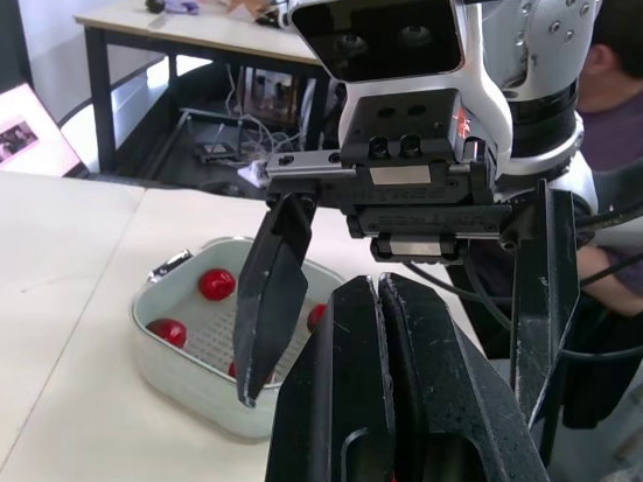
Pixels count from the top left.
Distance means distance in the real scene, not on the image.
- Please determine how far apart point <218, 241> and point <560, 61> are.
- ~297mm
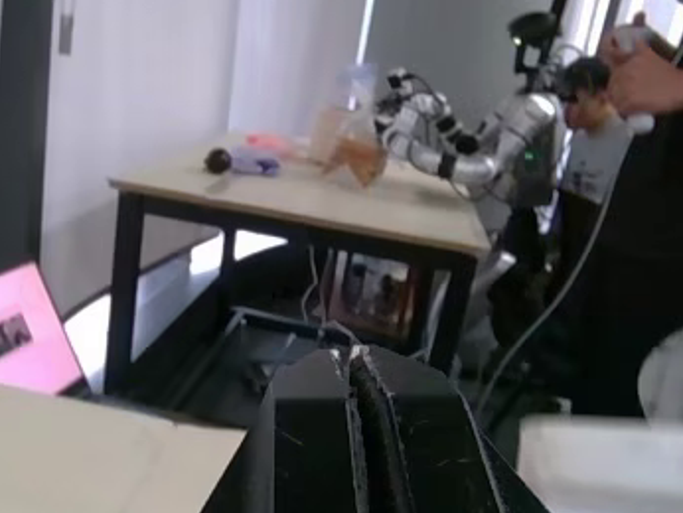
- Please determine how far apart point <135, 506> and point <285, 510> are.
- ~490mm
